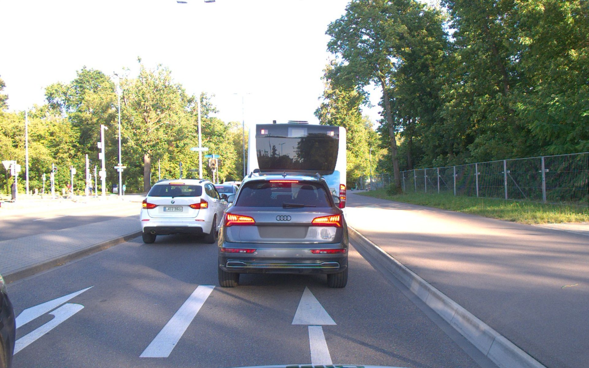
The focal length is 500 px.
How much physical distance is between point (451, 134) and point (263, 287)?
3098 cm

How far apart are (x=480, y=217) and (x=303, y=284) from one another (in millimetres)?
11105

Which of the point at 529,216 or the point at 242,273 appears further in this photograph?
the point at 529,216

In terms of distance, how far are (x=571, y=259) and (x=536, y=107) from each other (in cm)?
1386

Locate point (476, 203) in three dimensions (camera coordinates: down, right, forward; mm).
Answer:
(944, 7780, 21780)

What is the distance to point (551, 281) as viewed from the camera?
6553mm

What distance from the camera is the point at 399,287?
728 cm

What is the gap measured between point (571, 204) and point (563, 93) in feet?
16.7

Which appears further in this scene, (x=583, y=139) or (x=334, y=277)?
(x=583, y=139)

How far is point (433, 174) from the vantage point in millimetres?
39859

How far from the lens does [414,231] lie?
1295 cm

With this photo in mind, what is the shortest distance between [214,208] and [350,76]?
90.2 feet

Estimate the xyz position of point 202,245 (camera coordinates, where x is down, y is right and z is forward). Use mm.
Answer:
(1479, -2307, 11845)

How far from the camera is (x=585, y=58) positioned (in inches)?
742

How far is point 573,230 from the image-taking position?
12.1m

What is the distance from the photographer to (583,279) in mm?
6573

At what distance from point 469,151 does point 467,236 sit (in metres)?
23.5

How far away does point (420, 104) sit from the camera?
3989 cm

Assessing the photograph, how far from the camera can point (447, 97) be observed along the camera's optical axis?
35759 mm

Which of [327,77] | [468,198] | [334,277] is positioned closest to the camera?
[334,277]

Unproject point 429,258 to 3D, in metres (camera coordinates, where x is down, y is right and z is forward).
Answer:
(1.30, 2.30, 8.73)

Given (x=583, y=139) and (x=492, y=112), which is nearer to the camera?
(x=583, y=139)

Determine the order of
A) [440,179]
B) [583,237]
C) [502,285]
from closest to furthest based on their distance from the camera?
[502,285] → [583,237] → [440,179]
